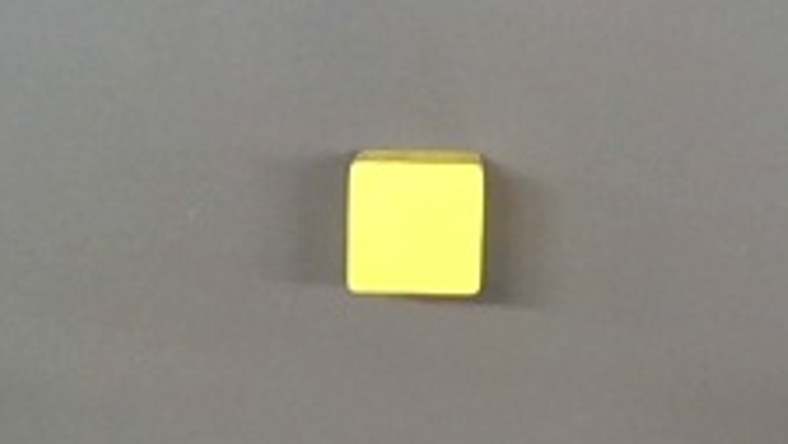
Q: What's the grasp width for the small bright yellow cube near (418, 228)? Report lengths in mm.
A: 52 mm
